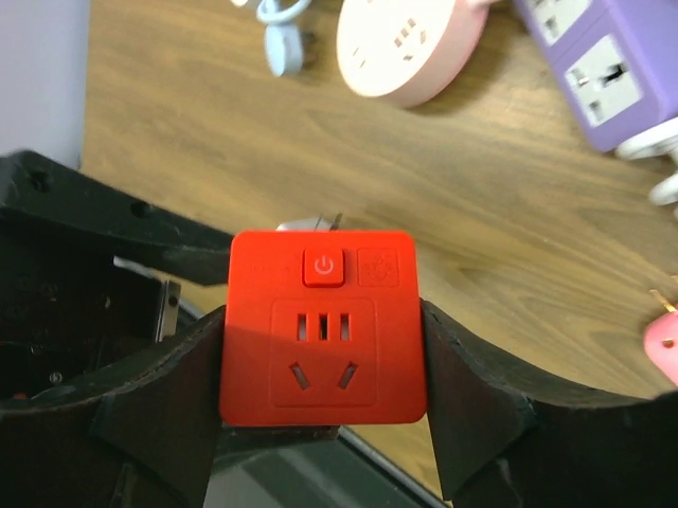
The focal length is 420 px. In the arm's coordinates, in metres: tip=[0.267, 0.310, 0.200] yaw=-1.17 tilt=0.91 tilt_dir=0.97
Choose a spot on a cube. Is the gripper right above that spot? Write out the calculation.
Cube: pixel (323, 328)
Going straight down, the gripper lands at: (326, 311)
Gap right in the picture ≈ 0.012 m
Gap up in the picture ≈ -0.001 m
Picture right, in the arm's axes = (cos(yaw), sin(yaw)) = (cos(-1.17), sin(-1.17)) = (0.390, -0.921)
Picture up, in the arm's axes = (-sin(yaw), cos(yaw)) = (0.921, 0.390)
Move = gap right * picture right + gap up * picture up = 0.012 * (0.390, -0.921) + (-0.001) * (0.921, 0.390) = (0.004, -0.011) m
New position = tip + move = (0.267, 0.310) + (0.004, -0.011) = (0.271, 0.299) m
Length of the move = sqrt(0.004^2 + (-0.011)^2) = 0.012 m
Lined up (within 0.02 m)? 0.012 < 0.02, so yes
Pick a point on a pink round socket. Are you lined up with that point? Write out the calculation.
Pink round socket: pixel (408, 42)
Going straight down, the gripper lands at: (326, 311)
Gap right in the picture ≈ -0.025 m (measured parallel to the ground, though from here the point appears right of the landing spot)
Gap up in the picture ≈ 0.127 m
Picture right, in the arm's axes = (cos(yaw), sin(yaw)) = (cos(-1.17), sin(-1.17)) = (0.390, -0.921)
Picture up, in the arm's axes = (-sin(yaw), cos(yaw)) = (0.921, 0.390)
Move = gap right * picture right + gap up * picture up = -0.025 * (0.390, -0.921) + 0.127 * (0.921, 0.390) = (0.107, 0.073) m
New position = tip + move = (0.267, 0.310) + (0.107, 0.073) = (0.374, 0.383) m
Length of the move = sqrt(0.107^2 + 0.073^2) = 0.130 m
Lined up (within 0.02 m)? 0.130 >= 0.02, so no
